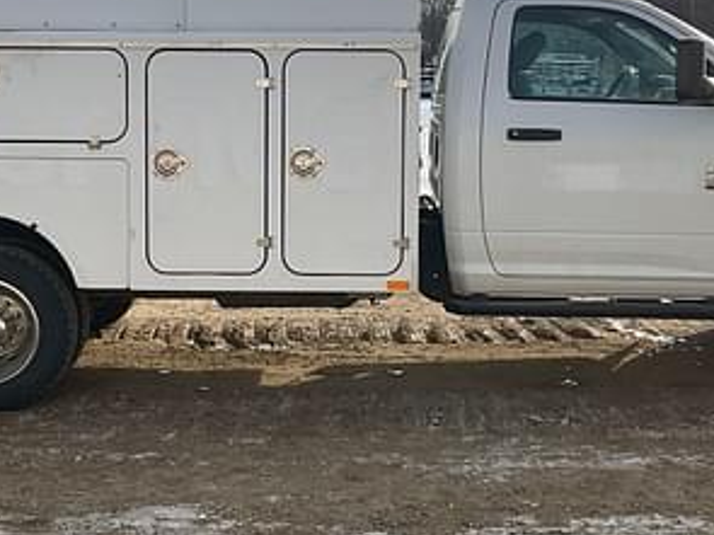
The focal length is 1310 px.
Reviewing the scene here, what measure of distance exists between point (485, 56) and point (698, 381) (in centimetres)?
230

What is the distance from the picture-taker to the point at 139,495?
5.63 metres

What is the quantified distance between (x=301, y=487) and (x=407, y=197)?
5.76ft

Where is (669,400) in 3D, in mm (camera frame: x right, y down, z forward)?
(1689, 717, 7176)

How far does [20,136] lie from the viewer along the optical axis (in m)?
6.62

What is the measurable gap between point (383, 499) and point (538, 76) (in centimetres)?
254

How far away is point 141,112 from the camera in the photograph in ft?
21.8

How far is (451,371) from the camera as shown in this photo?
25.5 feet

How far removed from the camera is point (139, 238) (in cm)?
676

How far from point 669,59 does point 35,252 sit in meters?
3.48

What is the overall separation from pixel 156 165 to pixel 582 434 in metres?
2.53

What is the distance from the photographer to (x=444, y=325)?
9.02 metres

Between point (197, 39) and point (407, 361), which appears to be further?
point (407, 361)

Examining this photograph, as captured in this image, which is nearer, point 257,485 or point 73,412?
point 257,485

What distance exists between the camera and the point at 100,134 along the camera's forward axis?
665 centimetres

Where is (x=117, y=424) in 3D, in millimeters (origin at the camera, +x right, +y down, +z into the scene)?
(-1224, 800, 6707)

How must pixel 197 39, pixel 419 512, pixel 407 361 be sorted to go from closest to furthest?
pixel 419 512 → pixel 197 39 → pixel 407 361

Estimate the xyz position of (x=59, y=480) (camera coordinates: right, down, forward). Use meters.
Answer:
(-1.32, 0.94, 5.82)

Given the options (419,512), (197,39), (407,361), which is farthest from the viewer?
(407,361)

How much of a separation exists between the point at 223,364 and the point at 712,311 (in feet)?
9.52

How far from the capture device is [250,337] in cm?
868

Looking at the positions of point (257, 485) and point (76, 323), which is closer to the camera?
point (257, 485)

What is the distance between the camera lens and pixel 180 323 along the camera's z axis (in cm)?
918
